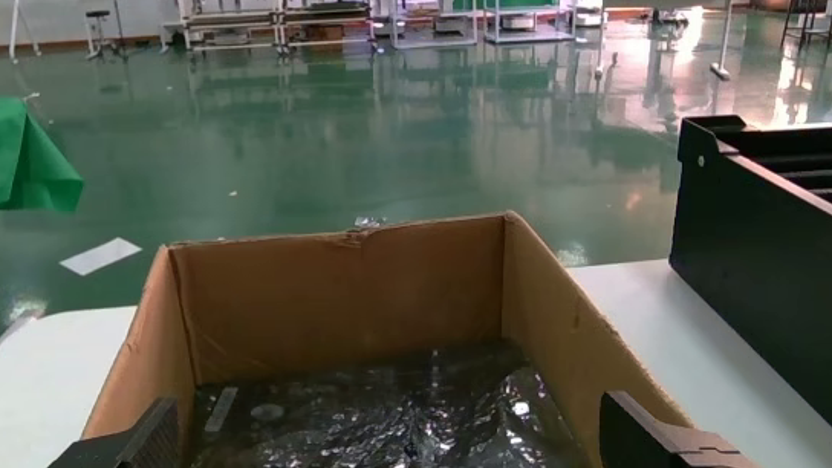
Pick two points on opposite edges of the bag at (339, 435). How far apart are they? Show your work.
Physical span ≈ 23.7 cm
Endpoints: (194, 437), (565, 432)
Apparent span = √((565 - 194)² + (437 - 432)²) = 371 px
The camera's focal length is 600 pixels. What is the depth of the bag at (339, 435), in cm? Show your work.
Depth = focal length × physical span / apparent span = 600 × 23.7 / 371 = 38.3 cm
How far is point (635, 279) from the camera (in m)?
0.624
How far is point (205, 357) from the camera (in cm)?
42.7
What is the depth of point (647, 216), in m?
2.463
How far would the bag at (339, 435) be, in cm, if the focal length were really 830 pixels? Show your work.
Depth = focal length × physical span / apparent span = 830 × 23.7 / 371 = 53.0 cm
